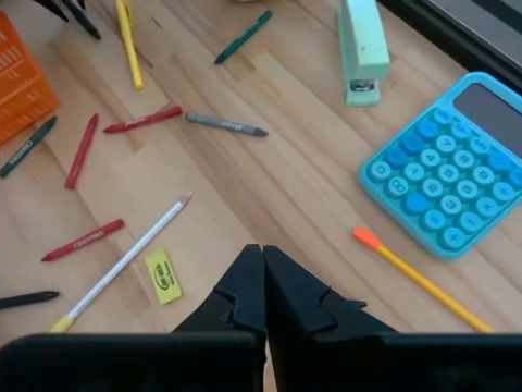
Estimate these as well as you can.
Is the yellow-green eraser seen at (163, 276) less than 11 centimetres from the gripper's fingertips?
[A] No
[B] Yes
[A] No
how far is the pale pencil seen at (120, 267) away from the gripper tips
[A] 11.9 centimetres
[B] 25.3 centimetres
[B] 25.3 centimetres
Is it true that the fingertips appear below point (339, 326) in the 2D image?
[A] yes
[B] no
[B] no
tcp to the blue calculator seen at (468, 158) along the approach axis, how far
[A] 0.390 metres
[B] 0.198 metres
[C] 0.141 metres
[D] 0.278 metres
[B] 0.198 metres
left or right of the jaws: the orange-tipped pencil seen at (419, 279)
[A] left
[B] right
[B] right
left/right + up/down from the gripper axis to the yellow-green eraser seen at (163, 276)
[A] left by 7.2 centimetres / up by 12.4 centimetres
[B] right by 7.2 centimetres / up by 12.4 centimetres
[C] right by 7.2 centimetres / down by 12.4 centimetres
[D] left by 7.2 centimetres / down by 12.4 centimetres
[D] left by 7.2 centimetres / down by 12.4 centimetres
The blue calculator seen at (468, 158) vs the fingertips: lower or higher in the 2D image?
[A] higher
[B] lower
[A] higher
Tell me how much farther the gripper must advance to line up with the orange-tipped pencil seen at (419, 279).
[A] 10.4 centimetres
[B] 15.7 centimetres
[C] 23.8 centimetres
[B] 15.7 centimetres
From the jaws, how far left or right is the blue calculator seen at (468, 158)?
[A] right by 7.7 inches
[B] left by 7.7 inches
[A] right by 7.7 inches
